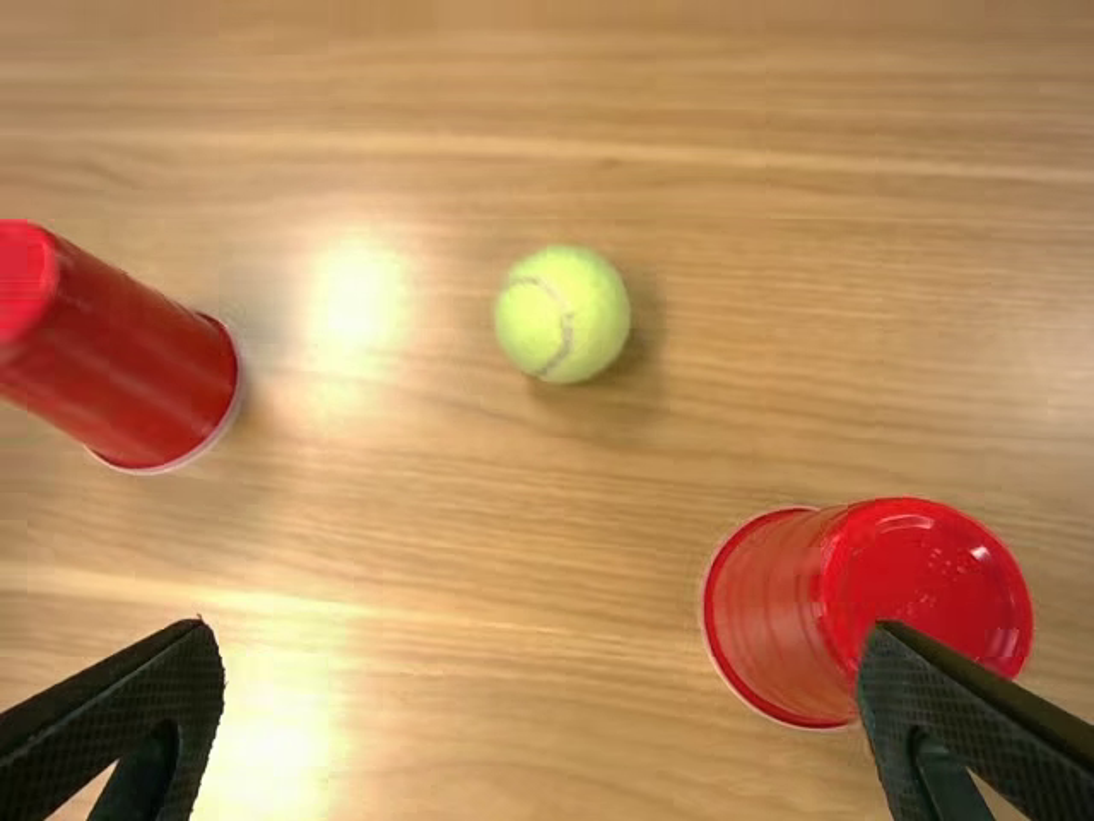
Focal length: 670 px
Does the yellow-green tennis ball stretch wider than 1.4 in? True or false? true
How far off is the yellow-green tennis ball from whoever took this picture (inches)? approx. 11.4 in
